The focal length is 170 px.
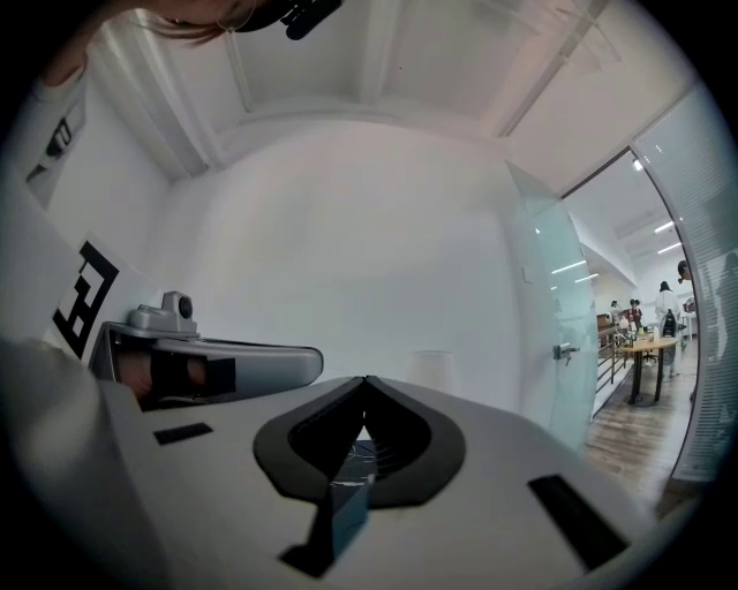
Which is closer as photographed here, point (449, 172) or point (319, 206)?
point (319, 206)

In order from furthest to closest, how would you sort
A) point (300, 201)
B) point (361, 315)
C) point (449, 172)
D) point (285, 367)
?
point (449, 172), point (300, 201), point (361, 315), point (285, 367)

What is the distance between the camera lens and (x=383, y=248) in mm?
720

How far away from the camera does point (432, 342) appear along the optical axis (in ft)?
2.165

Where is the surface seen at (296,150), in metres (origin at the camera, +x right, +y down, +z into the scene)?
(-0.421, -0.833, 0.804)

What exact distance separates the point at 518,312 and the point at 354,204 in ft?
3.228

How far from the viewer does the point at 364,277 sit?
0.685m

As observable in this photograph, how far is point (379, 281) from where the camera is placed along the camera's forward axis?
27.08 inches

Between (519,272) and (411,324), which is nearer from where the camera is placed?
(411,324)

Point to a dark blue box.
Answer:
(345,512)

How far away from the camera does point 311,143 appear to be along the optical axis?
0.827 metres

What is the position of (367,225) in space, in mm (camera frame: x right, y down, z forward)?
(-9, -298, 735)

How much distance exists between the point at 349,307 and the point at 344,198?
508 mm

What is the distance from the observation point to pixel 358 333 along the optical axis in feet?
2.091

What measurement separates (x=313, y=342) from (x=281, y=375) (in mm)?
554

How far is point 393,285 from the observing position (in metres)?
0.691

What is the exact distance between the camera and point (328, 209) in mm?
733

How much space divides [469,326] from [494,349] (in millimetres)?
179
